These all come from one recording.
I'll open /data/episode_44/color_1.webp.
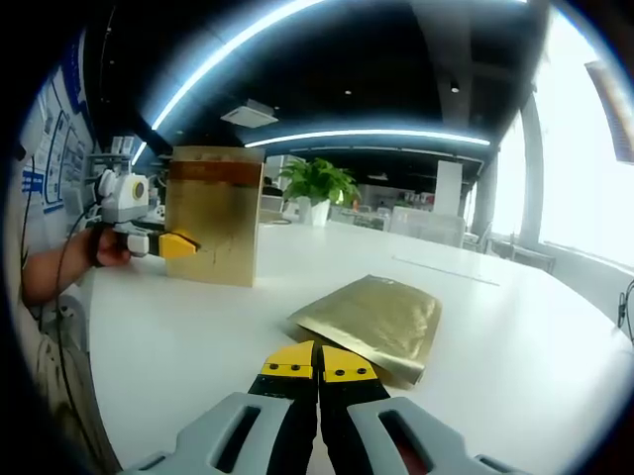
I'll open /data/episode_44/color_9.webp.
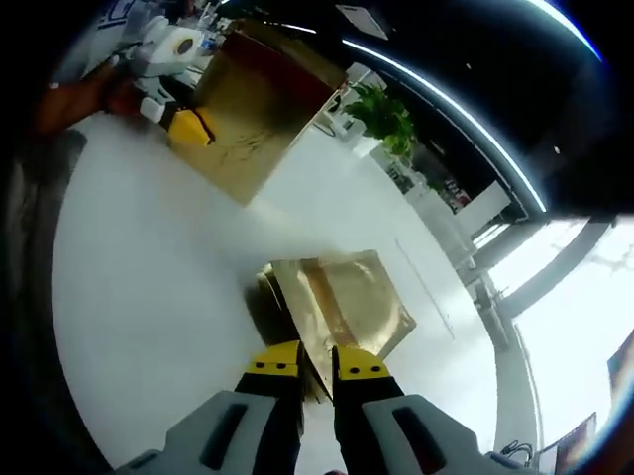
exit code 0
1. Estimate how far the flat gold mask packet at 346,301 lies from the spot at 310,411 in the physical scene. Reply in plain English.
The vector from the spot at 310,411 to the flat gold mask packet at 346,301 has a length of 11 cm.
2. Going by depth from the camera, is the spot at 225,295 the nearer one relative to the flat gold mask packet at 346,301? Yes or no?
yes
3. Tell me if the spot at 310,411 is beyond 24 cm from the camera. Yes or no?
no
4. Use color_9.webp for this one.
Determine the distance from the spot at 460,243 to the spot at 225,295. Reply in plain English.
The spot at 460,243 and the spot at 225,295 sit about 116 cm from each other.
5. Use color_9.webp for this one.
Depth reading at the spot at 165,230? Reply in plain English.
The estimated depth of the spot at 165,230 from the camera is 13 cm.
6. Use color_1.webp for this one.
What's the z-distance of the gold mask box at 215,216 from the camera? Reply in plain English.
The distance from the camera to the gold mask box at 215,216 comes out to 22 cm.
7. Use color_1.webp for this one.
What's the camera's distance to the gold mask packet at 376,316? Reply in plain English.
The gold mask packet at 376,316 has a depth from the camera of 19 cm.
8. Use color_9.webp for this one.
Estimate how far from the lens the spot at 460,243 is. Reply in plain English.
The scene depth at the spot at 460,243 is 98 cm.
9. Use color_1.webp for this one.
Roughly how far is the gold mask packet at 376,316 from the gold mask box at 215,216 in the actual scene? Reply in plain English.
The 3D distance between the gold mask packet at 376,316 and the gold mask box at 215,216 comes to 21 cm.
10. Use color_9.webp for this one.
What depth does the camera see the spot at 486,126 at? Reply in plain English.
The depth of the spot at 486,126 is 239 cm.
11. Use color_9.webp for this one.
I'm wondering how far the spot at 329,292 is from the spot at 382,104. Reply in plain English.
Between the spot at 382,104 and the spot at 329,292, the distance is 76 cm.
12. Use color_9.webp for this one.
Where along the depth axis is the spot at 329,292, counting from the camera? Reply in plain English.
The spot at 329,292 appears at a camera distance of 18 cm.
